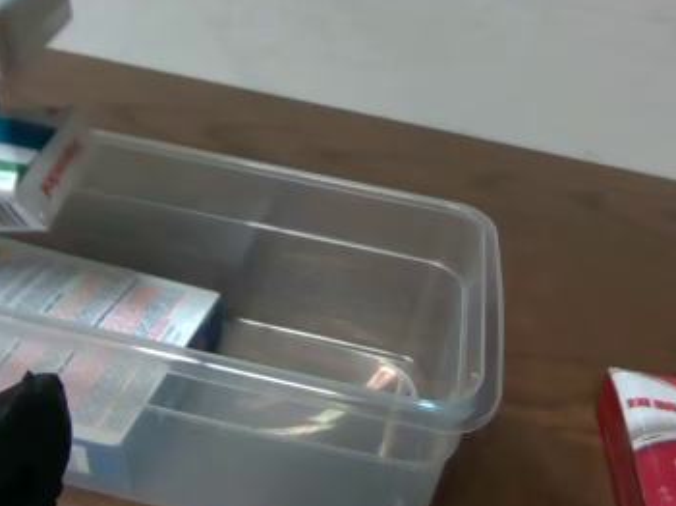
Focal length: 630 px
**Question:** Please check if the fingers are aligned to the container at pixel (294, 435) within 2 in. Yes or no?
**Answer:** No

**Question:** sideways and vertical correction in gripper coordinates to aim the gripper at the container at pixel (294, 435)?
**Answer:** 1.1 in left and 3.7 in down.

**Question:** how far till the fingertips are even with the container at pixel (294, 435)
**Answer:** Approx. 3.6 in.

